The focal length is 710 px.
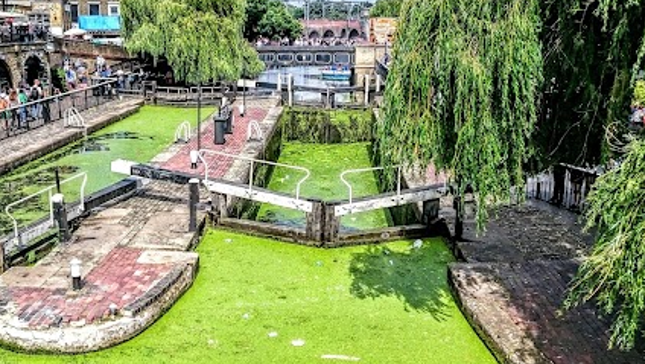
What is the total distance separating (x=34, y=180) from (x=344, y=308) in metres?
9.47

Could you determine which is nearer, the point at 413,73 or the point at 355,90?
the point at 413,73

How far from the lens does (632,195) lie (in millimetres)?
5007

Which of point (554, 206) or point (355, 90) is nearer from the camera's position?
point (554, 206)

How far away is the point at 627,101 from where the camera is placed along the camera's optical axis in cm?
734

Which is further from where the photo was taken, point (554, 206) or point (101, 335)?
point (554, 206)

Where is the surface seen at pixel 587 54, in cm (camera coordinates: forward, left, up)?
(763, -273, 132)

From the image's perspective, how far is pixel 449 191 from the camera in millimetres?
11301

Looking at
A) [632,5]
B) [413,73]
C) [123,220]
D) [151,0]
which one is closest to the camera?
[632,5]

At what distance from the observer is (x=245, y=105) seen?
2502 centimetres

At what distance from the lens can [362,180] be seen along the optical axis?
18850 mm

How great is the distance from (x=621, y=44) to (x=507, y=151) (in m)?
1.58

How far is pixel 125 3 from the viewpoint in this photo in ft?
93.4

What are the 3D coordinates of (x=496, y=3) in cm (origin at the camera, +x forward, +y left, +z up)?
(770, -183, 188)

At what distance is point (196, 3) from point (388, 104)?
20176 mm

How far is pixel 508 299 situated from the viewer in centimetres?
884

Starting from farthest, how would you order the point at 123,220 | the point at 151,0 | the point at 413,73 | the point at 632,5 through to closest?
1. the point at 151,0
2. the point at 123,220
3. the point at 413,73
4. the point at 632,5

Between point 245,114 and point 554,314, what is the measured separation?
17085 millimetres

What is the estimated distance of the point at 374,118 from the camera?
78.0 ft

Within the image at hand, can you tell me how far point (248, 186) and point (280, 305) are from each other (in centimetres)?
335

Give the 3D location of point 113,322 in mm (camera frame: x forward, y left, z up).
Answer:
(7745, 2339, -1568)

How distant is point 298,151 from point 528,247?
1348cm

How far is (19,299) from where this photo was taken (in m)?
8.24
